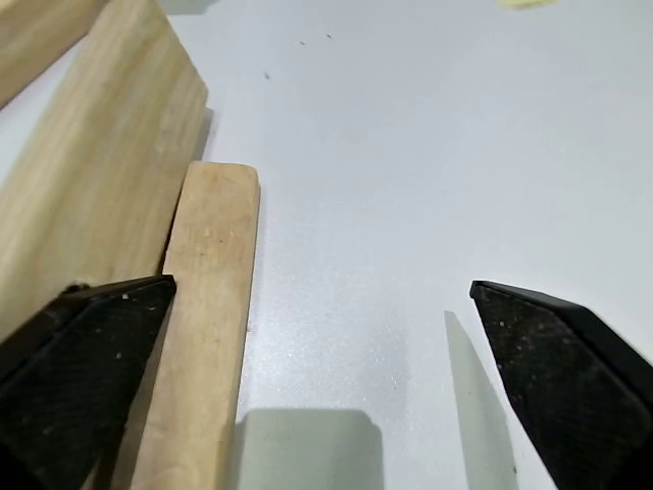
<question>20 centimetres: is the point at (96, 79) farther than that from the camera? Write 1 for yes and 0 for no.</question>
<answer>0</answer>
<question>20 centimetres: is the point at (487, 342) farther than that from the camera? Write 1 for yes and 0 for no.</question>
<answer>0</answer>
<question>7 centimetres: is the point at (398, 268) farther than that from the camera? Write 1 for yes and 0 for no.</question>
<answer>1</answer>
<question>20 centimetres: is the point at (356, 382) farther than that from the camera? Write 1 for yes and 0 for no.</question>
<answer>0</answer>
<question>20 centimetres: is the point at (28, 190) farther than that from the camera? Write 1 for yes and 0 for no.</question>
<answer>0</answer>
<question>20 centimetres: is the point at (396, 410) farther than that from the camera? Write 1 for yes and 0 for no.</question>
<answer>0</answer>
